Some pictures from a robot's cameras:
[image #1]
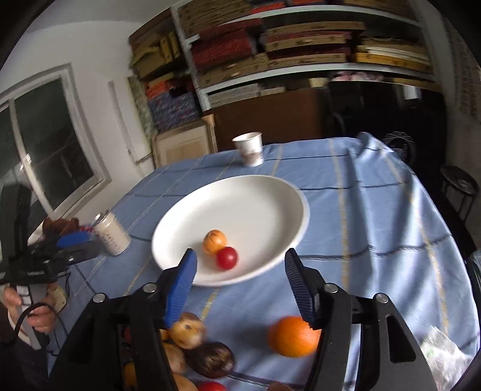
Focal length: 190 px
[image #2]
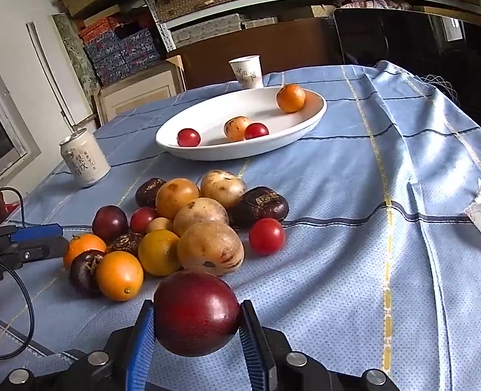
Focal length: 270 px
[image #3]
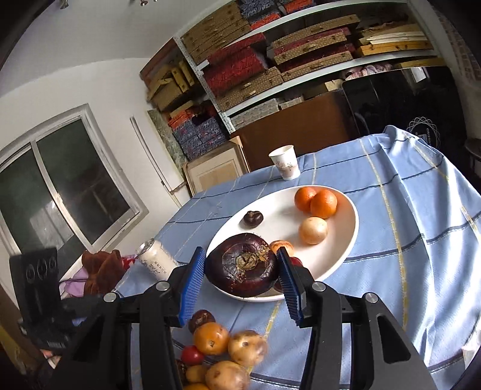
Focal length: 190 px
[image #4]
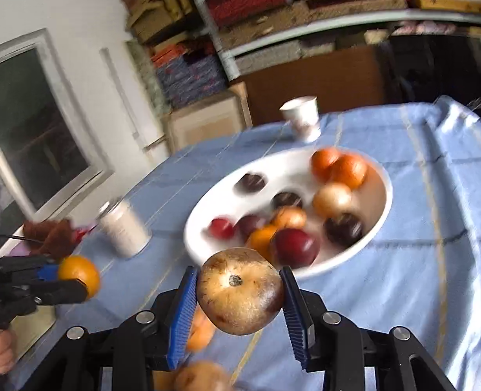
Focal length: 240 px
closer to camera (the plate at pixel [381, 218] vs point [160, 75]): the plate at pixel [381, 218]
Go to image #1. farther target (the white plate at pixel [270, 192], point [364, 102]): point [364, 102]
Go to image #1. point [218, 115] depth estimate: 129.3 cm
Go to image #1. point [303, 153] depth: 50.0 cm
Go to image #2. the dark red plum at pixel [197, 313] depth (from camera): 10.0 cm
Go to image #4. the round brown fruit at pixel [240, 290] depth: 10.2 cm
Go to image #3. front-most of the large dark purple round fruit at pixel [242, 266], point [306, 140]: the large dark purple round fruit at pixel [242, 266]
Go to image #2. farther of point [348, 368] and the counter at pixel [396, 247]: the counter at pixel [396, 247]
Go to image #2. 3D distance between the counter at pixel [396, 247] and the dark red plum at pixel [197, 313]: 15.3 cm
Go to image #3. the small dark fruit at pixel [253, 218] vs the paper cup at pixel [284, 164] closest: the small dark fruit
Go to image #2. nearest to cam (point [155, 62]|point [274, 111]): point [274, 111]
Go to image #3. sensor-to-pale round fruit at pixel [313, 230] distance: 24.7 cm
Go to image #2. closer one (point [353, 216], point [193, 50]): point [353, 216]
